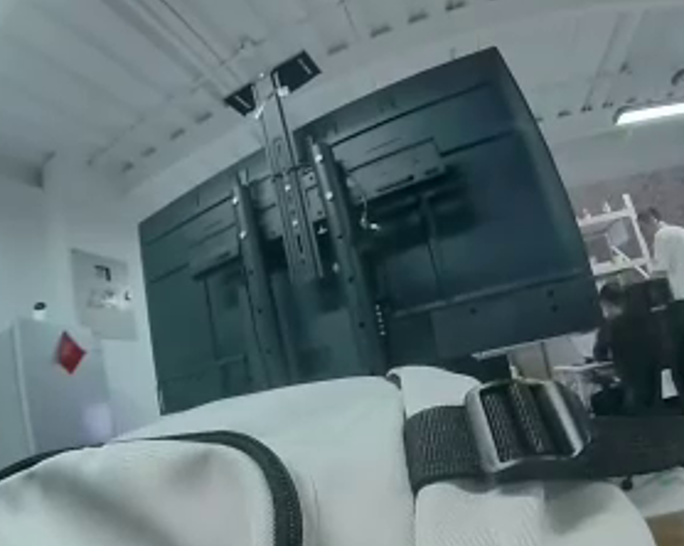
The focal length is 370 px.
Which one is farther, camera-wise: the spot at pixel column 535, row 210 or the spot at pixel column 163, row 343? The spot at pixel column 163, row 343, it's more distant.
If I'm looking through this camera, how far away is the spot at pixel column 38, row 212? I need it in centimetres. About 204 cm.
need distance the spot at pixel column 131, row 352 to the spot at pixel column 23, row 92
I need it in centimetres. Approximately 176 cm.
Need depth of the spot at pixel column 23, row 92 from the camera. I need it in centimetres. About 170 cm from the camera.
